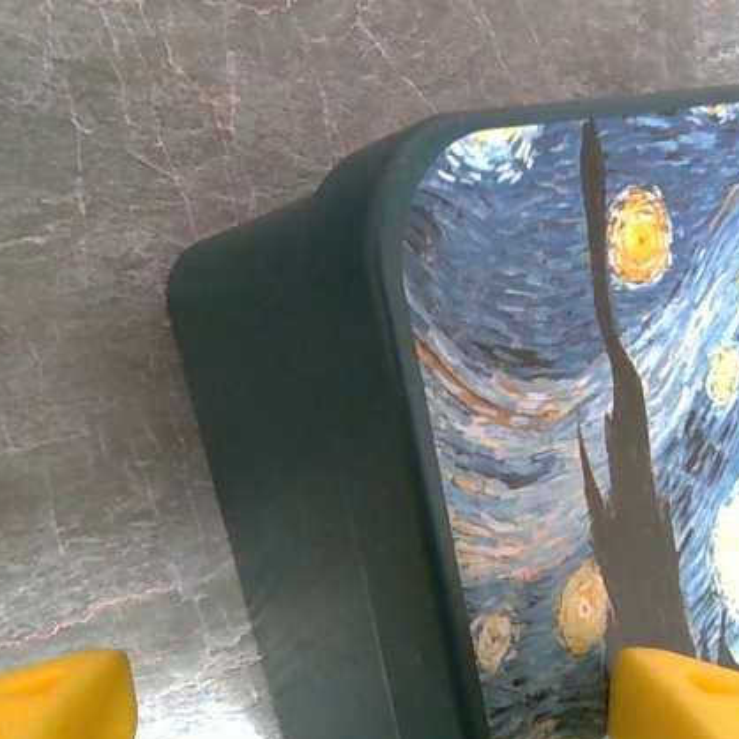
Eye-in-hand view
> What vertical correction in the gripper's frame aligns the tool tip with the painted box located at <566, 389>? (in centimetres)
In the end effector's frame, the vertical correction needed to align with the painted box located at <566, 389> is 4.0 cm up.
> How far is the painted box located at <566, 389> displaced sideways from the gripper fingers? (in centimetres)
Roughly 2.3 cm to the right for the painted box located at <566, 389>.
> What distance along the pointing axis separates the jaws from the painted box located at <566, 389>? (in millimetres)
Still 7 mm.
